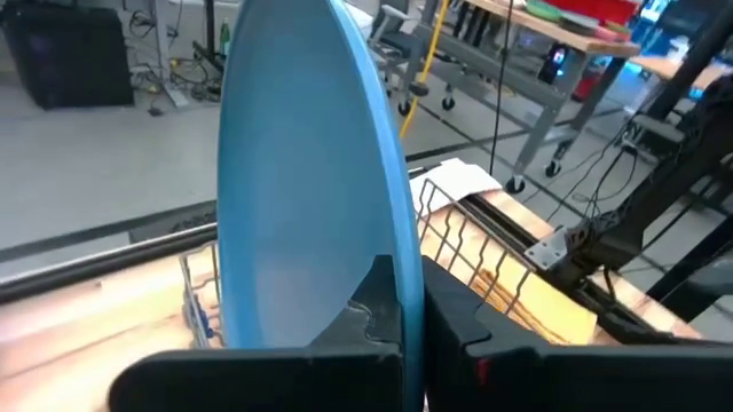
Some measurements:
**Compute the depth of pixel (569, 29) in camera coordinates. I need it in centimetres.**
Somewhere near 195.7 centimetres.

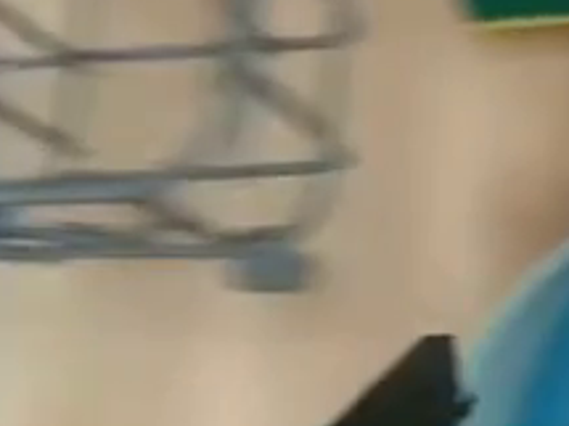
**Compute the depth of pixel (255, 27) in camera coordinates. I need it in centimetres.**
Somewhere near 33.7 centimetres.

